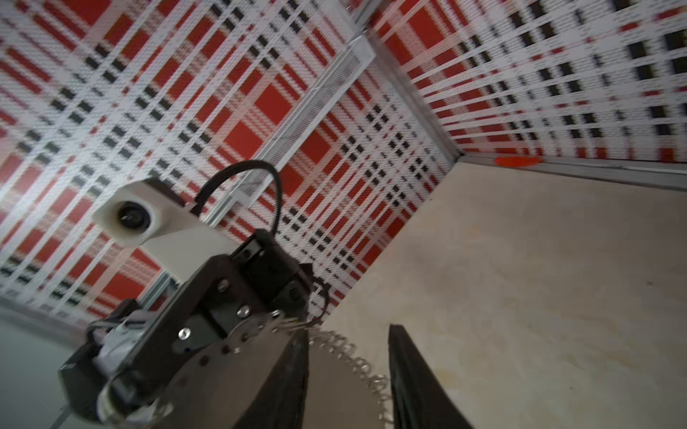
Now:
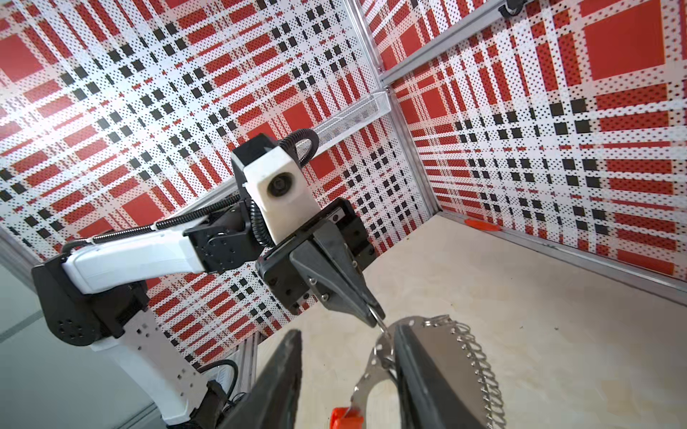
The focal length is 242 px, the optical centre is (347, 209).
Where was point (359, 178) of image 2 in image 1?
[360, 149]
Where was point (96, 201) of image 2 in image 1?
[106, 257]
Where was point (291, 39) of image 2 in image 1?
[235, 11]
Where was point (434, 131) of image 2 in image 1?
[434, 64]
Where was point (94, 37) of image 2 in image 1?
[29, 91]
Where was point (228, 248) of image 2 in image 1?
moved
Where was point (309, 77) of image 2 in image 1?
[271, 51]
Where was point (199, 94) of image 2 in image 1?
[159, 116]
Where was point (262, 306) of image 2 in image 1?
hidden
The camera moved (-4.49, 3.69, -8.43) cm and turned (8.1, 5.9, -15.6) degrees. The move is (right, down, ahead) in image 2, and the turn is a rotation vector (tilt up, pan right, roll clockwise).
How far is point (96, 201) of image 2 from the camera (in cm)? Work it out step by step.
Match in image 1: (106, 257)
Lens distortion: small
Without the rotation = (106, 257) rotated by (-8.1, -5.9, 15.6) degrees = (35, 220)
Shift in x = 35 - 96 = -61 px
Pixels from centre = 35 - 347 = -312 px
Depth = (focal length * move right - pixels from centre * move ahead) / shift = (242 * (-4.49) - (-312) * (-8.43)) / (-61) = (-1086.58 - 2630.16) / (-61) = -3716.74 / (-61) = 60.9 cm
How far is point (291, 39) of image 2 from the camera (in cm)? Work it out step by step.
Match in image 1: (235, 11)
Lens distortion: small, but non-square pixels can throw off triangulation
Depth by eye ≈ 67.7 cm
